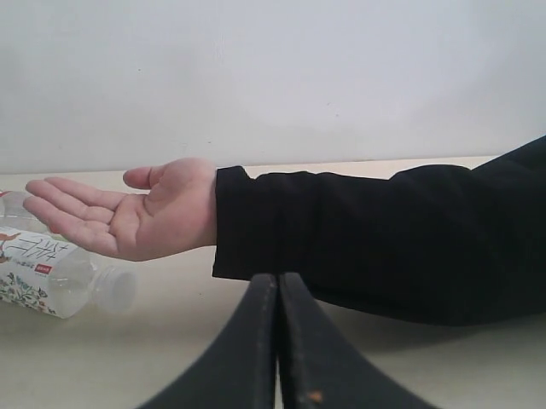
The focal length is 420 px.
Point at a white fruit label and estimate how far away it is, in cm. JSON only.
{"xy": [29, 255], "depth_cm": 40.2}
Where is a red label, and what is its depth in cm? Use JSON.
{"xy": [43, 268], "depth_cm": 38.8}
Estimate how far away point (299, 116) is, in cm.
67.2
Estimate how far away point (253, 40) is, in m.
0.62
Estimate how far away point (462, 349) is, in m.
0.34
